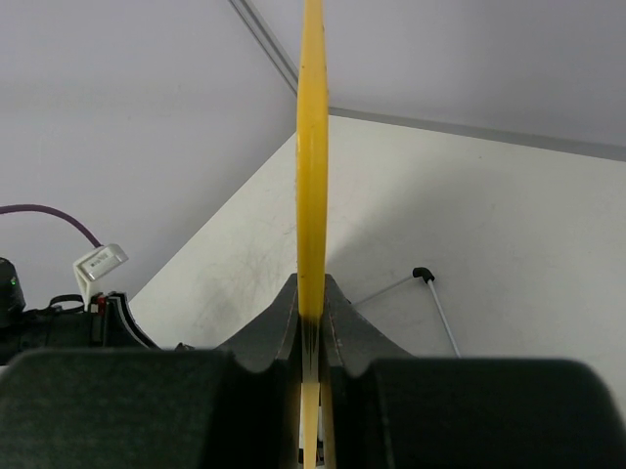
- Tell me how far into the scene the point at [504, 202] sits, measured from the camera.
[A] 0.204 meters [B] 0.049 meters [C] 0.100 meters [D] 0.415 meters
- D
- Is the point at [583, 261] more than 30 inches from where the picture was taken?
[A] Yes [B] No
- B
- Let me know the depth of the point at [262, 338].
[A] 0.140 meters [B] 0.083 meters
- B
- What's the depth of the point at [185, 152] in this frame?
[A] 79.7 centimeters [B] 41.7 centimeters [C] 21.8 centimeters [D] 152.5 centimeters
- A
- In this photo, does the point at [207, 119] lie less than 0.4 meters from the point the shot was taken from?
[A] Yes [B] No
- B
